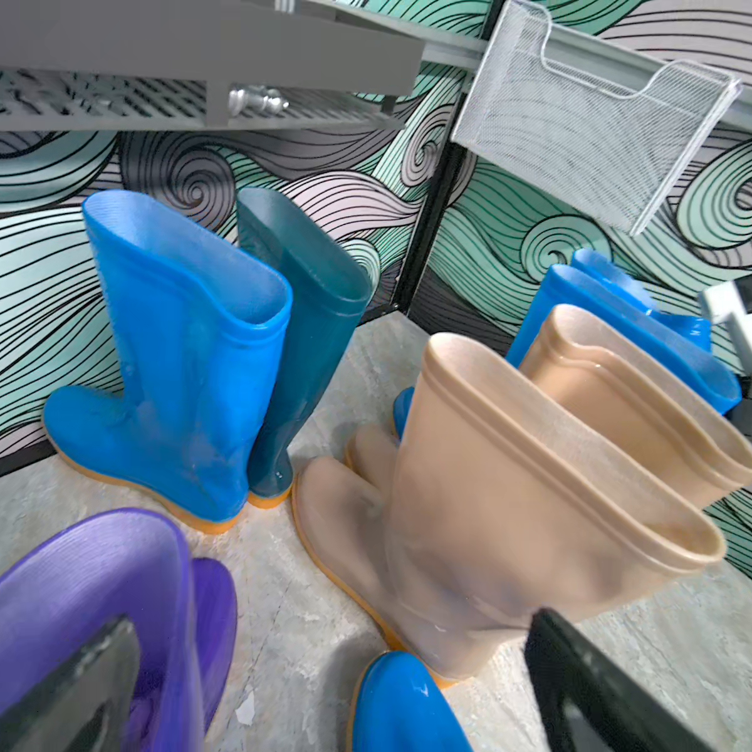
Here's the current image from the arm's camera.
If you compare the orange-soled blue boot @ (x=197, y=301) and the purple rain boot @ (x=117, y=565), the one nearest the gripper jaws is the purple rain boot.
To grasp the beige boot @ (x=510, y=515), the jaws have to slide right.
Seen from the camera, the beige boot @ (x=510, y=515) lies at a depth of 24.2 cm.
